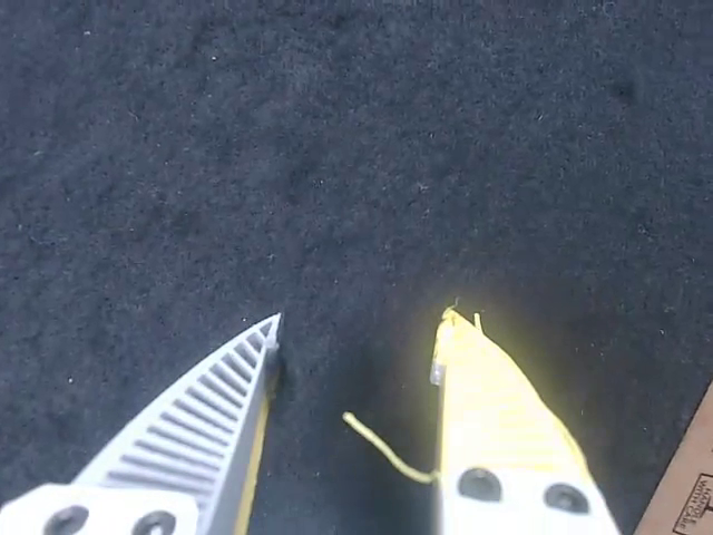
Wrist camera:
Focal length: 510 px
**Question:** what depth is the point at [60, 353] at
Reply in plain English.
**Answer:** The depth is 15.9 centimeters.

**Question:** What's the z-distance of the point at [276, 186] from the camera? Reply in plain English.
**Answer:** Roughly 18.0 centimeters from the viewpoint.

**Question:** In this picture, how far from the camera is the point at [289, 152]? Reply in plain English.
**Answer:** Roughly 18.3 centimeters.

**Question:** How far into the scene is the point at [417, 464], counting from the camera? Reply in plain English.
**Answer:** Looks like 16.7 centimeters.

**Question:** I need the actual distance from the point at [417, 464] to the point at [357, 235], not the on-screen one. Reply in plain English.
**Answer:** About 7.9 centimeters, straight-line.

**Question:** Camera-to-point at [312, 237] range? Reply in plain English.
**Answer:** Roughly 17.8 centimeters.

